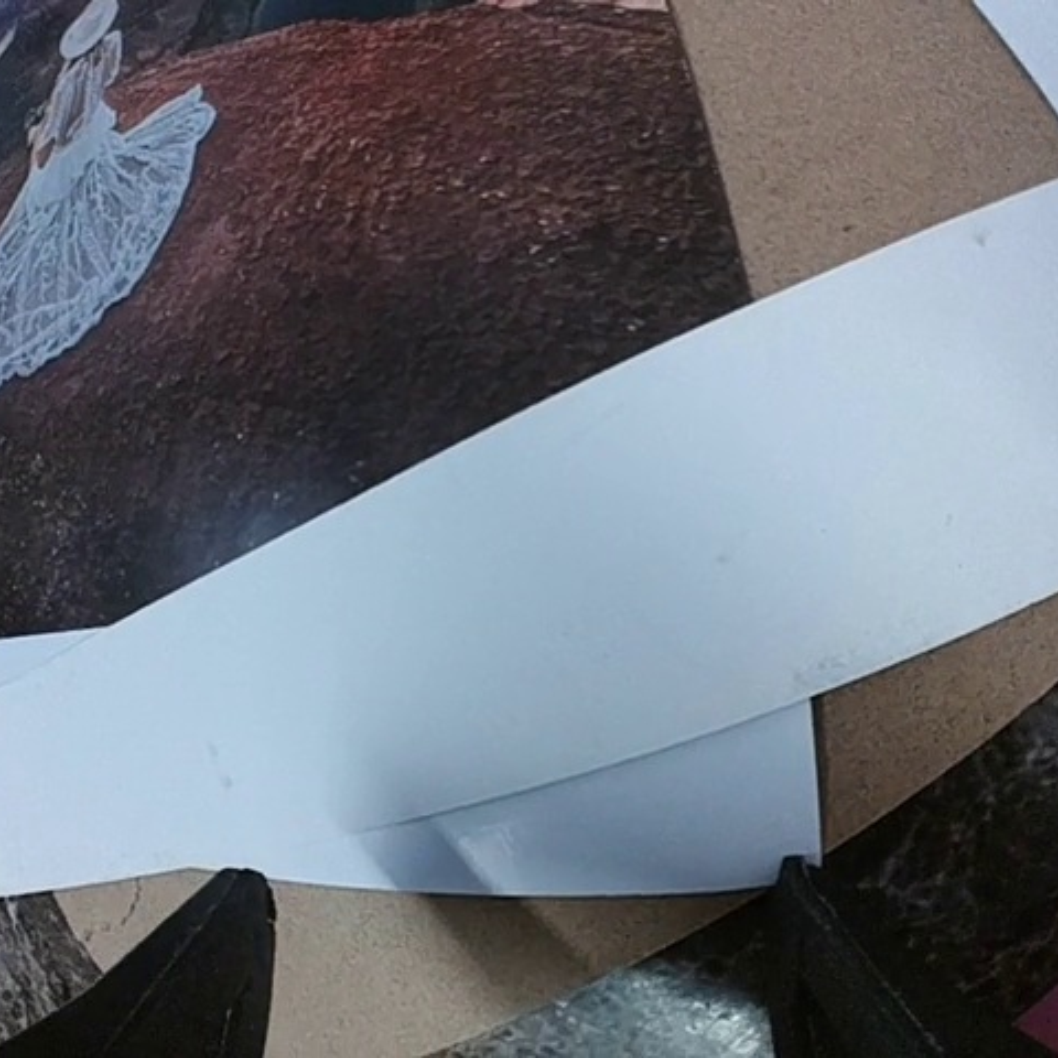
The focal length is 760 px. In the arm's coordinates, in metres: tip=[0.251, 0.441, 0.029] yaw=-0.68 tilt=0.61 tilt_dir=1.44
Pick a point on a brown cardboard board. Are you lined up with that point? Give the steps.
Brown cardboard board: at (867, 120)
Where the gripper would land if lowered vertically: (547, 880)
Error right in the image ≈ 0.051 m
Error up in the image ≈ 0.110 m
Image right, in the arm's axes = (cos(yaw), sin(yaw)) = (cos(-0.68), sin(-0.68)) = (0.778, -0.629)
Image up, in the arm's axes = (-sin(yaw), cos(yaw)) = (0.629, 0.778)
Move = error right × image right + error up × image up = 0.051 × (0.778, -0.629) + 0.110 × (0.629, 0.778) = (0.109, 0.054) m
New position = tip + move = (0.251, 0.441) + (0.109, 0.054) = (0.360, 0.495) m
Length of the move = √(0.109² + 0.054²) = 0.122 m
Lined up (within 0.02 m)? 0.122 ≥ 0.02, so no
